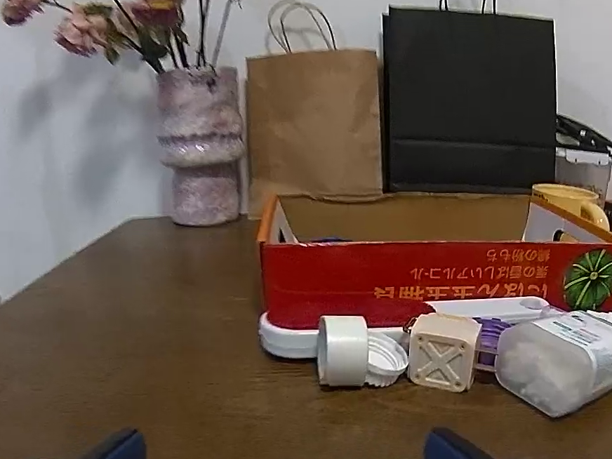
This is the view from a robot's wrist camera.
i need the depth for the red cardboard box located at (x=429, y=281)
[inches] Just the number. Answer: 16.2
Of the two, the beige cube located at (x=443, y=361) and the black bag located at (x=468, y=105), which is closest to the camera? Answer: beige cube
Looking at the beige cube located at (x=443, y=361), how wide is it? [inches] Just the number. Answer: 1.7
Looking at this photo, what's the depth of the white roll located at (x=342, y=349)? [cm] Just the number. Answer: 31.8
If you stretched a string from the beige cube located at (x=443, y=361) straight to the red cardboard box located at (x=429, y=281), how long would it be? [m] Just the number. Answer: 0.105
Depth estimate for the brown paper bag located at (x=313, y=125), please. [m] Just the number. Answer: 0.759
